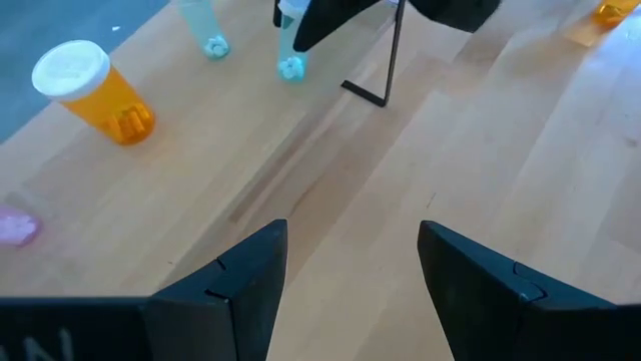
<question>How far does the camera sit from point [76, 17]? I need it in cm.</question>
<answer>180.5 centimeters.</answer>
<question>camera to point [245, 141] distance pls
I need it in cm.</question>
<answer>24.9 centimeters.</answer>
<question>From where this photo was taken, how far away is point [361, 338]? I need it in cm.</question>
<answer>32.1 centimeters.</answer>
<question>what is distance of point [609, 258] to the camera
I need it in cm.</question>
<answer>33.1 centimeters.</answer>
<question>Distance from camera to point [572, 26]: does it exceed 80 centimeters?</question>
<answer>Nope.</answer>
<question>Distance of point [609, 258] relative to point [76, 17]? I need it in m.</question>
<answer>2.456 meters.</answer>
